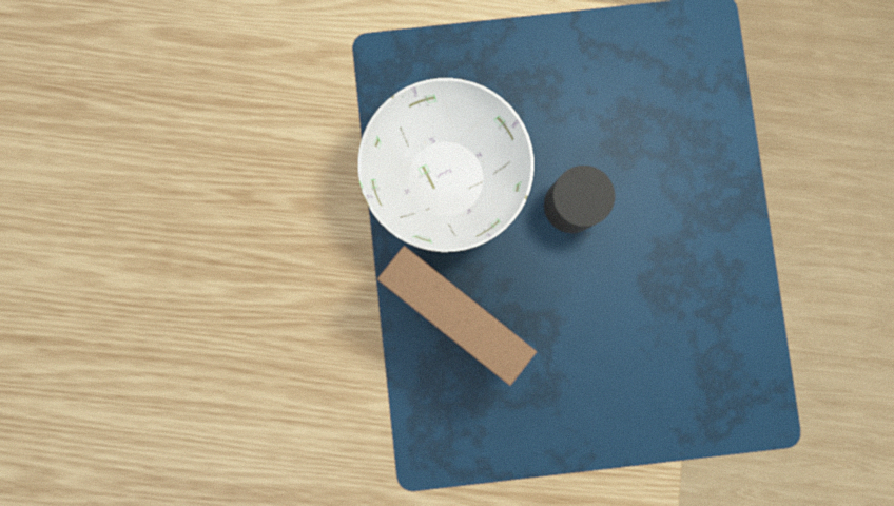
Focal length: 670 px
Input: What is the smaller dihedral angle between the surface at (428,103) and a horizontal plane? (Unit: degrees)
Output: 62
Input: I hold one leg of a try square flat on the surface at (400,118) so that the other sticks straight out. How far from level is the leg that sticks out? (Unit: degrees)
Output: 28
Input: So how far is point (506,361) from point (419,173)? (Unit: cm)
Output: 19.8
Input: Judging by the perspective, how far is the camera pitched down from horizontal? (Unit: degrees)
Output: 86
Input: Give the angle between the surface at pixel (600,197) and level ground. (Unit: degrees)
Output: 0
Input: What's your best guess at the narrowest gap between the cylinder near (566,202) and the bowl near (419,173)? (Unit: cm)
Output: 2.3
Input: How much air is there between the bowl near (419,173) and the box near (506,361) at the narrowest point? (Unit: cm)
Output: 0.5
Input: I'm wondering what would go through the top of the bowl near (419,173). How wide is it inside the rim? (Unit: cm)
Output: 14.2
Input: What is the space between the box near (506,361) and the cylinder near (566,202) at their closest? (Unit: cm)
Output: 10.3
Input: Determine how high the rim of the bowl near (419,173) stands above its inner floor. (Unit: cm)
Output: 6.5
